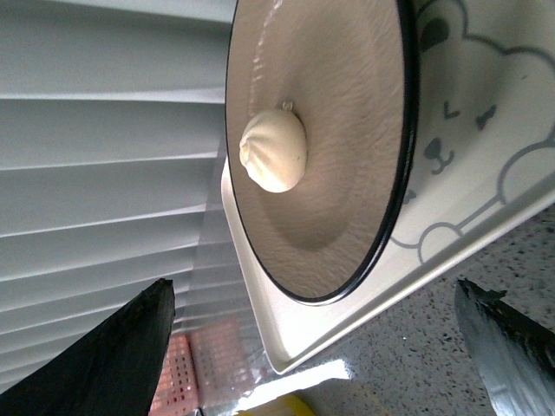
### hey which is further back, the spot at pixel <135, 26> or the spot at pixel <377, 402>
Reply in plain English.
For the spot at pixel <135, 26> versus the spot at pixel <377, 402>, the deeper object is the spot at pixel <135, 26>.

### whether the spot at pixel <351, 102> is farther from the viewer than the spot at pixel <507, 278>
Yes

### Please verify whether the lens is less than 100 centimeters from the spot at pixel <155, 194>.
Yes

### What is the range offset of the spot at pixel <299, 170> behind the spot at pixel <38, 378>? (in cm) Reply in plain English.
With the spot at pixel <38, 378> set to zero depth, the spot at pixel <299, 170> sits at 16.6 centimeters.

